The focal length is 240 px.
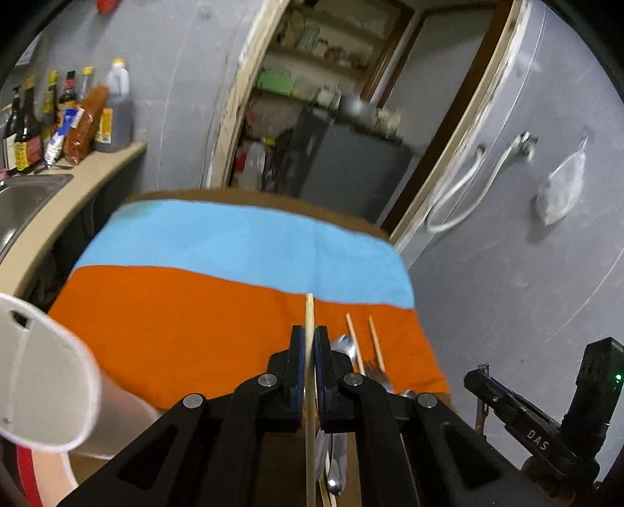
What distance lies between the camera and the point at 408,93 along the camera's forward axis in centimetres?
111.0

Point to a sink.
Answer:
[23, 203]

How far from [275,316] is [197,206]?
217 mm

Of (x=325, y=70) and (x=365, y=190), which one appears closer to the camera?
(x=365, y=190)

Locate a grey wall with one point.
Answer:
(526, 273)

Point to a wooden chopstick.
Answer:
(309, 312)

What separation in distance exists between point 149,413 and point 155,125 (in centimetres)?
66.4

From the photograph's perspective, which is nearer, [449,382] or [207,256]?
[207,256]

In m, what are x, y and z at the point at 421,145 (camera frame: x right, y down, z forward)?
(0.579, -0.647, 1.010)

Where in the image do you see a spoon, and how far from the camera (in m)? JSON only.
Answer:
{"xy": [345, 344], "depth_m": 0.268}

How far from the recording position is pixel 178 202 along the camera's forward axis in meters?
0.332

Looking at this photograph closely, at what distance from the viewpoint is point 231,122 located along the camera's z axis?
1.715ft

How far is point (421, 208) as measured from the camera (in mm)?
807

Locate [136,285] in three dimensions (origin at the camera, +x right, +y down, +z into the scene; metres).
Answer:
(-0.188, 0.015, 0.214)

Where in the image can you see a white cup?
[42, 390]

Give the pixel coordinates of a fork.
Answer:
(380, 376)

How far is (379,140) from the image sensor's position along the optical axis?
3.130ft

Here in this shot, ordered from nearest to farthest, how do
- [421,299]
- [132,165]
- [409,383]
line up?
[409,383]
[132,165]
[421,299]

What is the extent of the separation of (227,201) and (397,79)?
1685 millimetres

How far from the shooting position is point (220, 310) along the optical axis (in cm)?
24.4

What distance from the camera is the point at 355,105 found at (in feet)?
3.547

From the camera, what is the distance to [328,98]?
1.437 meters

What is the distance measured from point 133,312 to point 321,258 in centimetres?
26.4
